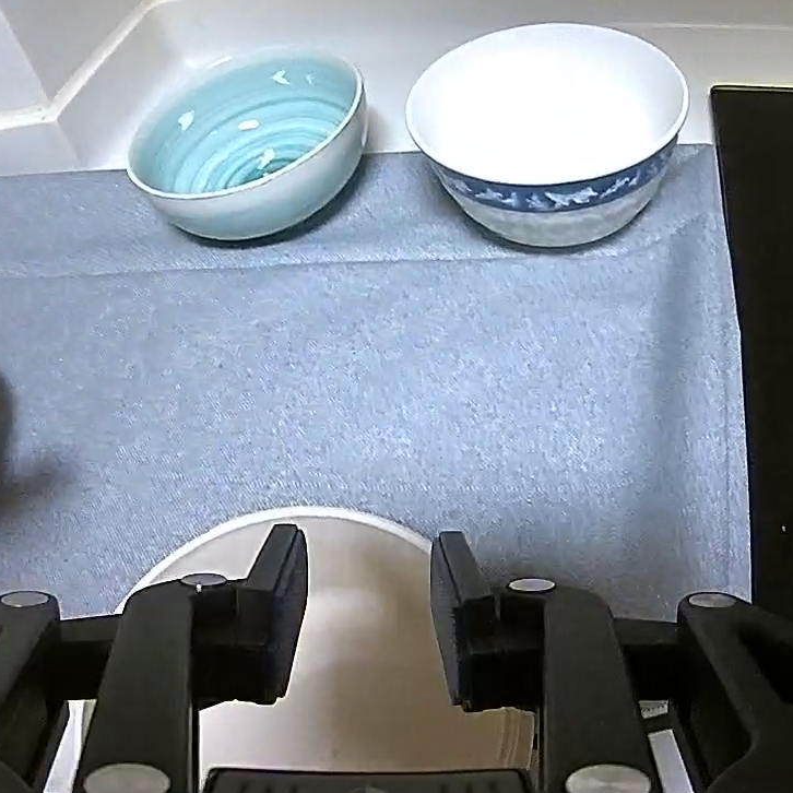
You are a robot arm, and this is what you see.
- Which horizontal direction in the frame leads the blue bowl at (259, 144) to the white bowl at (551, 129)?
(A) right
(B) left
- A
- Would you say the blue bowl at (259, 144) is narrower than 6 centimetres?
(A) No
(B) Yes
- A
